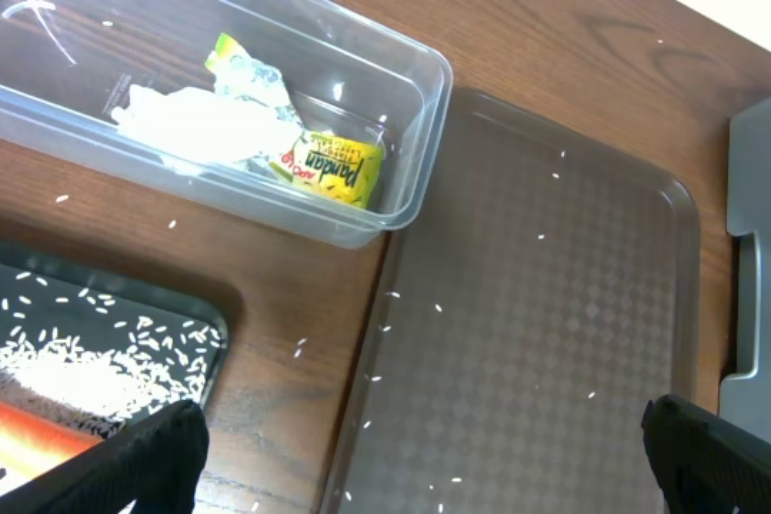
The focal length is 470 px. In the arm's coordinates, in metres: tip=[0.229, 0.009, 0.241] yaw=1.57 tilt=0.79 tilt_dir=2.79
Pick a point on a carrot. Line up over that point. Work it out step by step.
Carrot: pixel (16, 437)
Going straight down, the gripper lands at: (306, 396)
Offset right in the image ≈ -0.152 m
Offset up in the image ≈ -0.023 m
Image right, in the arm's axes = (cos(yaw), sin(yaw)) = (cos(1.57), sin(1.57)) = (0.001, 1.000)
Image up, in the arm's axes = (-sin(yaw), cos(yaw)) = (-1.000, 0.001)
Move = offset right * image right + offset up * image up = -0.152 * (0.001, 1.000) + (-0.023) * (-1.000, 0.001) = (0.023, -0.152) m
New position = tip + move = (0.229, 0.009) + (0.023, -0.152) = (0.252, -0.143) m
Length of the move = sqrt(0.023^2 + (-0.152)^2) = 0.154 m
Lined up before moving (within 0.02 m)? 0.154 >= 0.02, so no
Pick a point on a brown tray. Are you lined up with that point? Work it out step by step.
Brown tray: pixel (530, 336)
Going straight down, the gripper lands at: (306, 396)
Offset right in the image ≈ 0.177 m
Offset up in the image ≈ 0.049 m
Image right, in the arm's axes = (cos(yaw), sin(yaw)) = (cos(1.57), sin(1.57)) = (0.001, 1.000)
Image up, in the arm's axes = (-sin(yaw), cos(yaw)) = (-1.000, 0.001)
Move = offset right * image right + offset up * image up = 0.177 * (0.001, 1.000) + 0.049 * (-1.000, 0.001) = (-0.049, 0.177) m
New position = tip + move = (0.229, 0.009) + (-0.049, 0.177) = (0.180, 0.186) m
Length of the move = sqrt((-0.049)^2 + 0.177^2) = 0.184 m
Lined up (within 0.02 m)? 0.184 >= 0.02, so no
